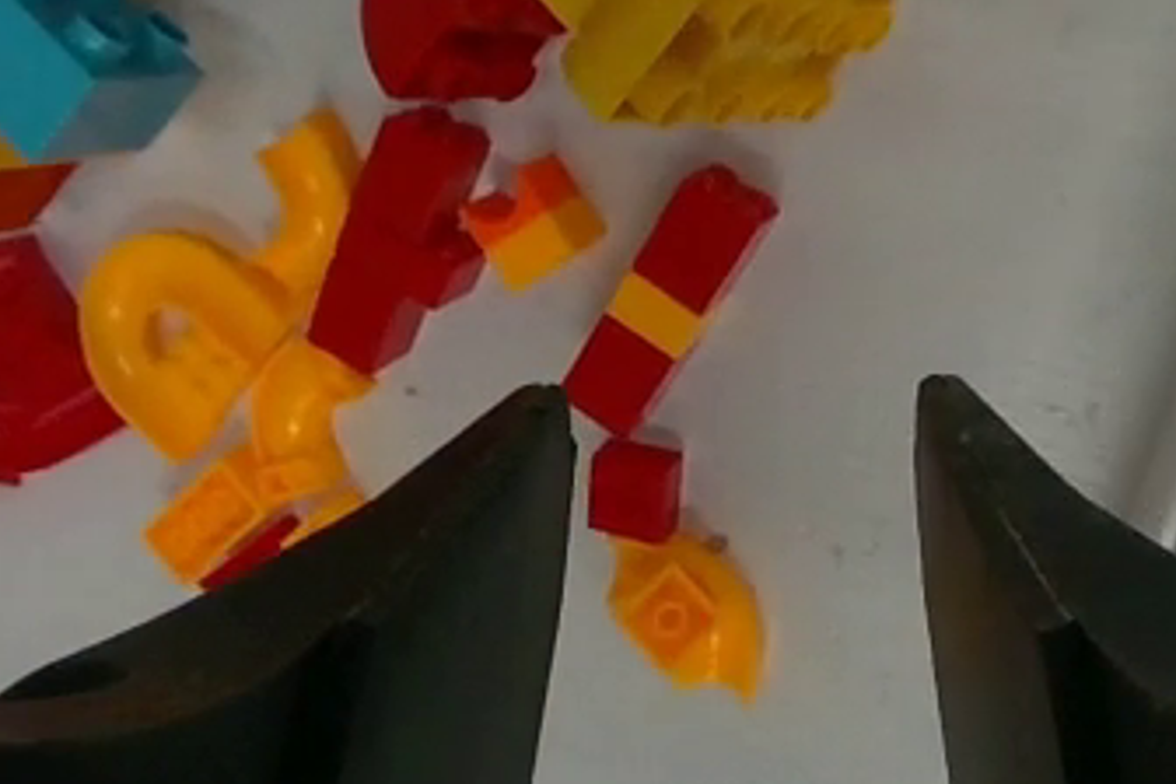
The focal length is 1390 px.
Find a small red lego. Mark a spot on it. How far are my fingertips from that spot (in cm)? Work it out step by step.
Where the fingertips would meet: pixel (742, 409), depth ≈ 14.9 cm
Small red lego: pixel (631, 474), depth ≈ 26.6 cm
Ahead = object depth - fingertip depth = 26.6 - 14.9 = 11.7 cm
Right of the fingertips ≈ -2.5 cm
Down from the fingertips ≈ 2.8 cm
Distance = √(ahead² + right² + down²) = √(11.7² + (-2.5)² + 2.8²) = 12.3 cm
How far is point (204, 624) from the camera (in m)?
0.084
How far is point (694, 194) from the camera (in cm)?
24.2
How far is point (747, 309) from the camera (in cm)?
25.9
